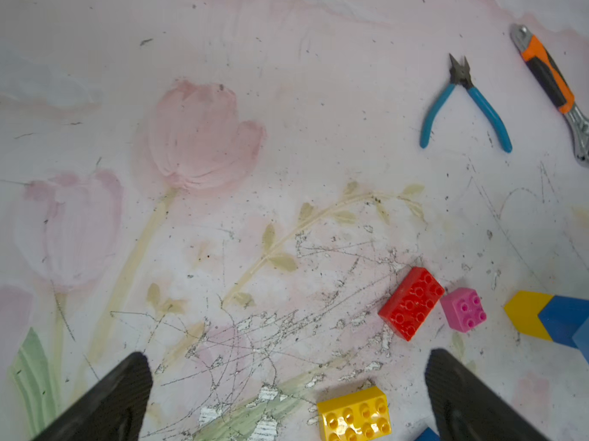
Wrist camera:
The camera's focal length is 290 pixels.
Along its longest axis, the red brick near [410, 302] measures 64 mm.
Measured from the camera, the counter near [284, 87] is 309 mm away.
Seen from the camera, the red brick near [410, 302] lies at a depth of 283 mm.
